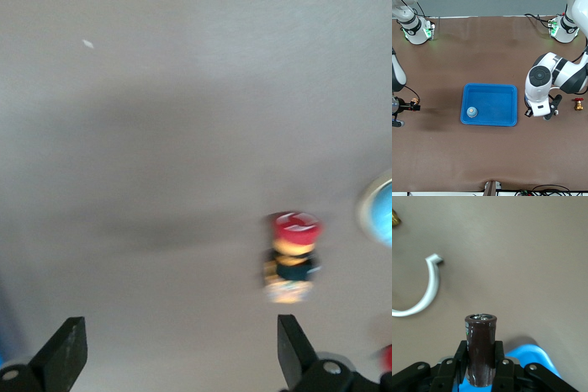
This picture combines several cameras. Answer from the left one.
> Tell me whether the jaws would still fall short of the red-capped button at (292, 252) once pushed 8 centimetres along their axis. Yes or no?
yes
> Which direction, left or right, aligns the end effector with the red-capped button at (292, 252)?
right
